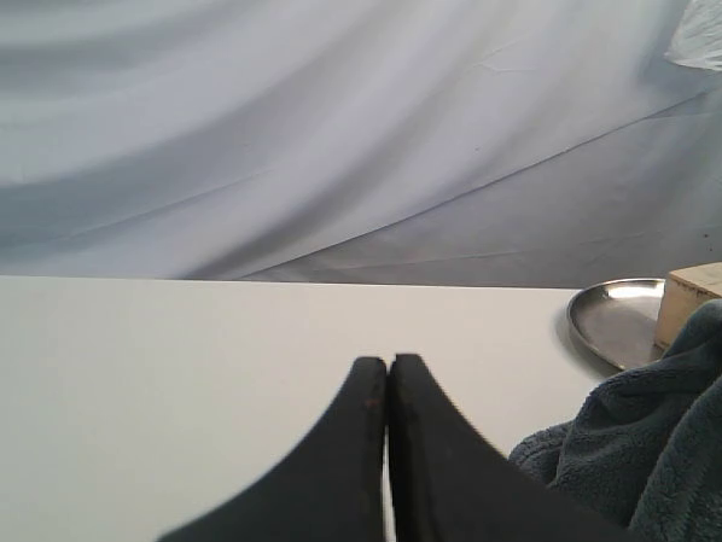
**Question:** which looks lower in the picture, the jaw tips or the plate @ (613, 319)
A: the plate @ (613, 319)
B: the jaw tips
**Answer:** B

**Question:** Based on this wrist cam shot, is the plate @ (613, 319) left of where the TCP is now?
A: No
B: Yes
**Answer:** A

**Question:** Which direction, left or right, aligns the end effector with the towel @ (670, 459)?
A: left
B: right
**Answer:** B

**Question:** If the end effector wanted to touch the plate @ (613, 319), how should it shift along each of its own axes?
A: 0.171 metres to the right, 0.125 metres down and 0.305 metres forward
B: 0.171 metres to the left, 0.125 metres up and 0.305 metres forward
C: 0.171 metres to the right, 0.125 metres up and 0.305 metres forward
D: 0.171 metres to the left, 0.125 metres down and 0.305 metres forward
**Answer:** A

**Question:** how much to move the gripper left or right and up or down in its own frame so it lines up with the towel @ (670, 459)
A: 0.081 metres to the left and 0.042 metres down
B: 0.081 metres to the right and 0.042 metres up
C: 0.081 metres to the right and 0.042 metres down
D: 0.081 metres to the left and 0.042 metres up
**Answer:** C

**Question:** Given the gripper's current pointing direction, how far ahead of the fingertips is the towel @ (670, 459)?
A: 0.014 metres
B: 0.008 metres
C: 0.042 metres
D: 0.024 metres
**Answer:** C

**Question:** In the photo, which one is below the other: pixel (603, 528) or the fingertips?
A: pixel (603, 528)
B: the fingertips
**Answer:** A

